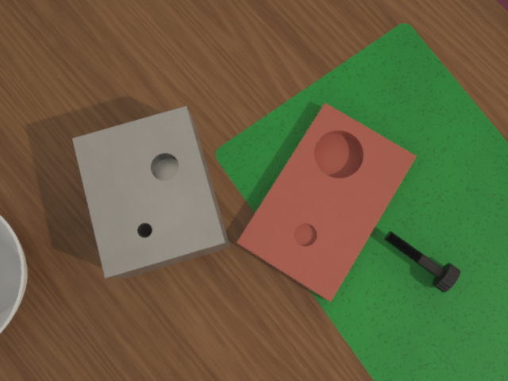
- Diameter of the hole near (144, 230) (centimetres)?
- approximately 1.1 cm
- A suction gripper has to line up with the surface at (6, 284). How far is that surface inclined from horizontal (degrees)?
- approximately 0°
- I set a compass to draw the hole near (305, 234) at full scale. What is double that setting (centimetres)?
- approximately 2.0 cm
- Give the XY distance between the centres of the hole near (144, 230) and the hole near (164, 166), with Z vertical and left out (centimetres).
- approximately 5.2 cm
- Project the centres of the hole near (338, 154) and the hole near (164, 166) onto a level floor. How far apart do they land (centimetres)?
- approximately 14.6 cm
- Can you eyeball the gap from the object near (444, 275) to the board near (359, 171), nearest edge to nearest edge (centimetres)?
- approximately 1.2 cm
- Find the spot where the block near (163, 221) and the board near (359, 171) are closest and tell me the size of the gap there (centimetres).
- approximately 0.7 cm
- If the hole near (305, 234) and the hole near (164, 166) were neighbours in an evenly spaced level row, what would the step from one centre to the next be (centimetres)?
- approximately 12.4 cm
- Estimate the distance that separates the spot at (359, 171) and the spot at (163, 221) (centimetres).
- approximately 17.5 cm
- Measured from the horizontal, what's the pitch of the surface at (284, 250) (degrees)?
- approximately 0°
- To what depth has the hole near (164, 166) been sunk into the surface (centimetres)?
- approximately 1.6 cm
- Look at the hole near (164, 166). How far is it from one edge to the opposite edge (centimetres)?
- approximately 2.2 cm
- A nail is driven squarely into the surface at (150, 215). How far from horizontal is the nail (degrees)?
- approximately 90°
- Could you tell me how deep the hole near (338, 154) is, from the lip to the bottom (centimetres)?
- approximately 1.2 cm
